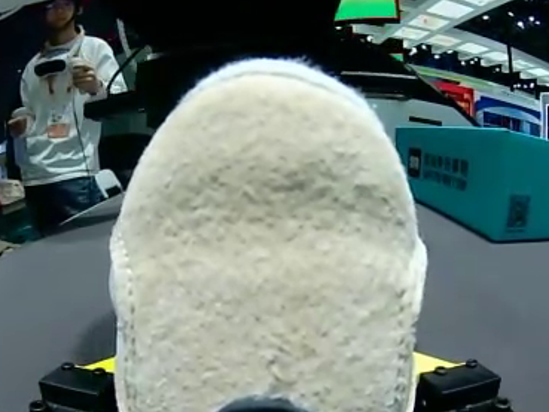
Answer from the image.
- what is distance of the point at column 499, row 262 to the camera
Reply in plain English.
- The z-distance from the camera to the point at column 499, row 262 is 0.265 meters.
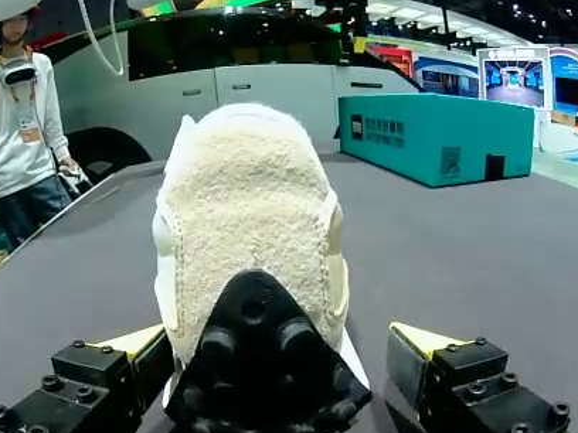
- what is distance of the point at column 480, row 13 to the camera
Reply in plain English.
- The z-distance from the camera to the point at column 480, row 13 is 4.615 meters.
